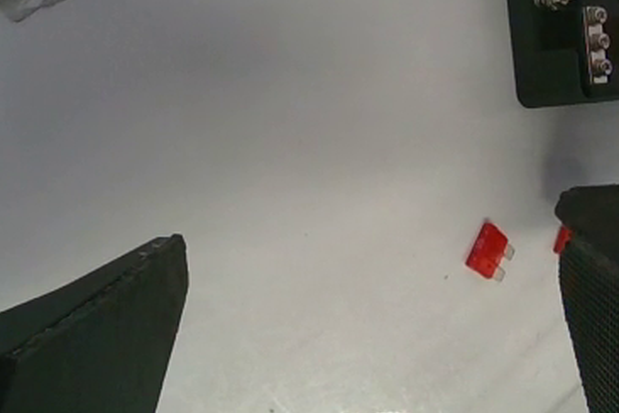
tool tip to the thin red fuse @ (491, 247) along axis	2.3 in
side offset the thin red fuse @ (491, 247)	Right 2.1 in
